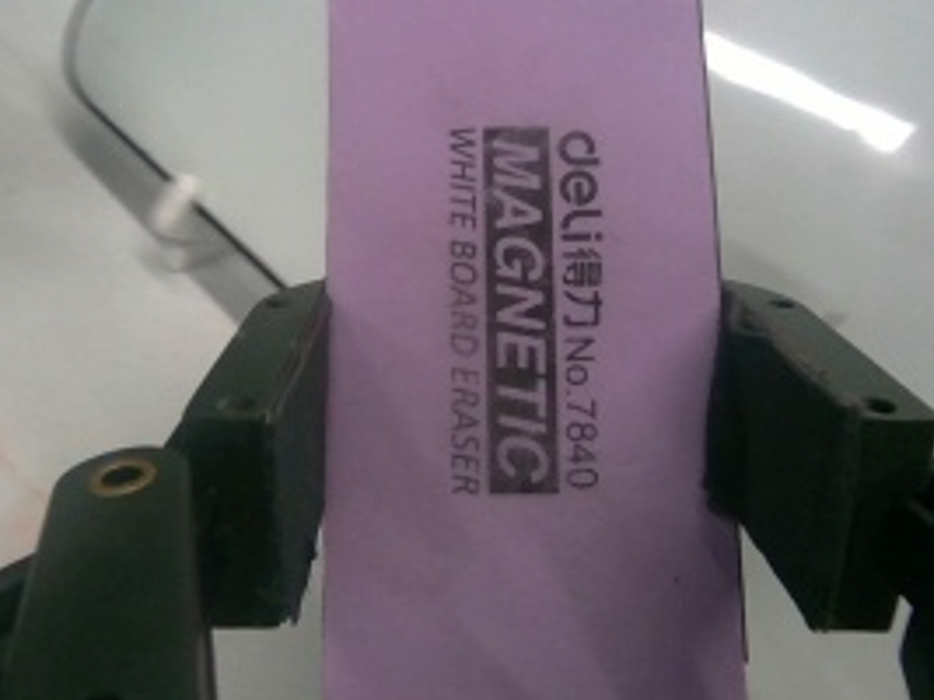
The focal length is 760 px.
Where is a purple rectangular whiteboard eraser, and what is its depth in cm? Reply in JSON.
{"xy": [533, 600], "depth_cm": 8.7}
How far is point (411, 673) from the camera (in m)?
0.086
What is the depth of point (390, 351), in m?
0.091
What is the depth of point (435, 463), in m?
0.090
